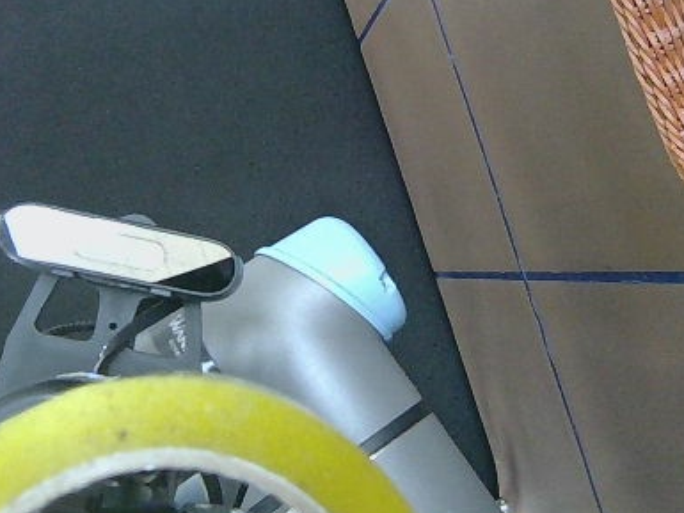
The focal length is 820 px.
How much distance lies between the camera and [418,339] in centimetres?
133.2

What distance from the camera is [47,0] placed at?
127.0 centimetres

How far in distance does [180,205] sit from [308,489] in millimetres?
1105

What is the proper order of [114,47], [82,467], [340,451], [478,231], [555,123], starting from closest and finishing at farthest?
[82,467] → [340,451] → [555,123] → [478,231] → [114,47]

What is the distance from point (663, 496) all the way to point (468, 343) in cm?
51.0

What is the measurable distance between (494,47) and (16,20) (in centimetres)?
81.8

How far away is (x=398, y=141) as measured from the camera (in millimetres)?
1277

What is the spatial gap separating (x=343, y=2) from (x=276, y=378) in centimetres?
101.4

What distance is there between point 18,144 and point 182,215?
26.9 centimetres

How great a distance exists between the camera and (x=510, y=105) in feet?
2.669

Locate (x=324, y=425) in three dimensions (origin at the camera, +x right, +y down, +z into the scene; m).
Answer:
(-0.005, 0.047, 0.236)

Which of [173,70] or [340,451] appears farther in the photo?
[173,70]

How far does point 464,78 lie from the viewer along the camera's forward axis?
91.5cm

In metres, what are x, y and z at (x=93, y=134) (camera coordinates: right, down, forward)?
(-0.387, -0.191, 1.280)

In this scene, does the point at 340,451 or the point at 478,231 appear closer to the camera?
the point at 340,451

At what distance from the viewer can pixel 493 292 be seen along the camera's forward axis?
1066 mm

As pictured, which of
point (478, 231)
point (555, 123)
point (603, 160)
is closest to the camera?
point (603, 160)

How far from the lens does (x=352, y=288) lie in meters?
0.452

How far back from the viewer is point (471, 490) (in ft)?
1.447

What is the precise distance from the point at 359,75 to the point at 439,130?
12.23 inches

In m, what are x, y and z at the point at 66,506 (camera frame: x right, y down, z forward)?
(-0.071, 0.064, 0.220)

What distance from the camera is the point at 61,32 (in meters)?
1.273

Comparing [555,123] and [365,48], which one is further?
[365,48]
